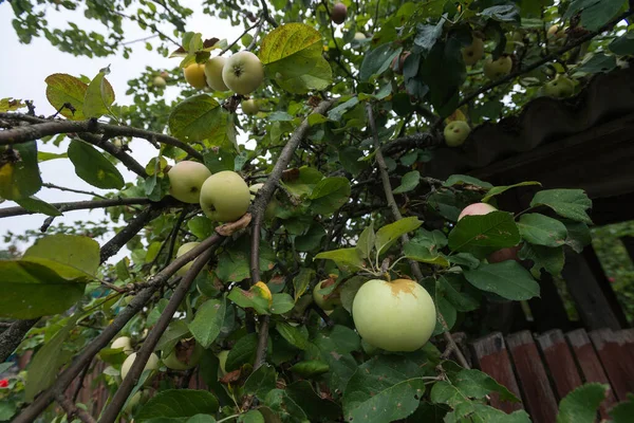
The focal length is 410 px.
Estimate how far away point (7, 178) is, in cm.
33.5
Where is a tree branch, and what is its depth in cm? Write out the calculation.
Pixel: (259, 216)
Edge pixels: (255, 368), (322, 102)
Apparent size = √((322 - 255)² + (368 - 102)²) = 274 px
True size ≈ 33.3 cm
Distance from the camera = focal length · true size / apparent size = 410 · 33.3 / 274 = 49.8 cm
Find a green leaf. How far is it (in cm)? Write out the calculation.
Pixel: (48, 362)
Edge pixels: (25, 400), (75, 316)
Apparent size = √((75 - 25)² + (400 - 316)²) = 98 px
True size ≈ 8.2 cm
Distance from the camera = focal length · true size / apparent size = 410 · 8.2 / 98 = 34.3 cm
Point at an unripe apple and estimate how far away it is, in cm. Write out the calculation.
Pixel: (394, 314)
Edge pixels: (352, 302), (434, 326)
Apparent size = √((434 - 352)² + (326 - 302)²) = 85 px
True size ≈ 7.9 cm
Distance from the camera = focal length · true size / apparent size = 410 · 7.9 / 85 = 38.1 cm
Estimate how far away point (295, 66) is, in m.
0.528
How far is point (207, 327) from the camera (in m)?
0.395
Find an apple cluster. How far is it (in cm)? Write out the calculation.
Pixel: (229, 76)
Edge pixels: (183, 69), (263, 79)
Apparent size = √((263 - 183)² + (79 - 69)²) = 81 px
True size ≈ 10.5 cm
Distance from the camera = focal length · true size / apparent size = 410 · 10.5 / 81 = 53.1 cm
